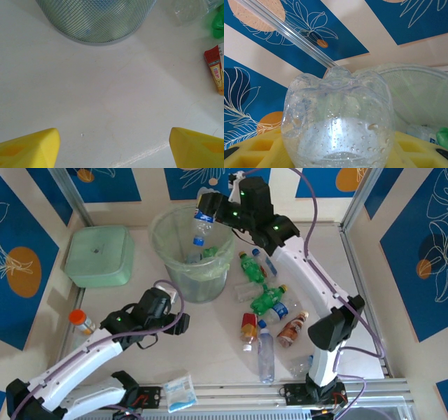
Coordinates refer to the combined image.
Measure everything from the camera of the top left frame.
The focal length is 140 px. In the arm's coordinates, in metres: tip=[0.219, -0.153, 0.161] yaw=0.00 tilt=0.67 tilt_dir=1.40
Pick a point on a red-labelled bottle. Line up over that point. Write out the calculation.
Red-labelled bottle: at (215, 68)
Going straight down, the gripper lands at: (102, 122)
Offset right in the image ≈ 0.204 m
Offset up in the image ≈ 0.093 m
Image right, in the arm's axes = (cos(yaw), sin(yaw)) = (cos(0.00), sin(0.00)) = (1.000, 0.000)
Image up, in the arm's axes = (-sin(yaw), cos(yaw)) = (0.000, 1.000)
Move = offset right × image right + offset up × image up = 0.204 × (1.000, 0.000) + 0.093 × (0.000, 1.000) = (0.204, 0.093) m
Target = tip + move = (0.219, -0.153) + (0.204, 0.093) = (0.423, -0.060) m
Distance to move = √(0.204² + 0.093²) = 0.224 m
Lined up before moving (within 0.02 m)? 0.224 ≥ 0.02, so no
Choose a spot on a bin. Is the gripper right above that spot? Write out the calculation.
Bin: at (94, 21)
Going straight down, the gripper lands at: (102, 122)
Offset right in the image ≈ -0.016 m
Offset up in the image ≈ 0.135 m
Image right, in the arm's axes = (cos(yaw), sin(yaw)) = (cos(0.00), sin(0.00)) = (1.000, 0.000)
Image up, in the arm's axes = (-sin(yaw), cos(yaw)) = (0.000, 1.000)
Move = offset right × image right + offset up × image up = -0.016 × (1.000, 0.000) + 0.135 × (0.000, 1.000) = (-0.016, 0.135) m
Target = tip + move = (0.219, -0.153) + (-0.016, 0.135) = (0.203, -0.018) m
Distance to move = √((-0.016)² + 0.135²) = 0.136 m
Lined up (within 0.02 m)? 0.136 ≥ 0.02, so no
